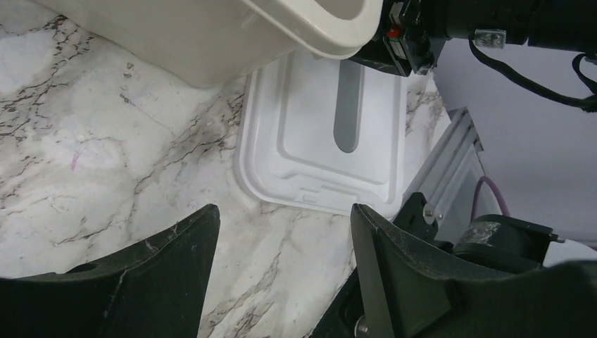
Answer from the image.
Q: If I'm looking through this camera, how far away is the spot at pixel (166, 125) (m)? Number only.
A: 0.217
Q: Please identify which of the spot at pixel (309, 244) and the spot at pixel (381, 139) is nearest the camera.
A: spot at pixel (309, 244)
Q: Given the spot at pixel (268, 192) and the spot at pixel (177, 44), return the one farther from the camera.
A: spot at pixel (268, 192)
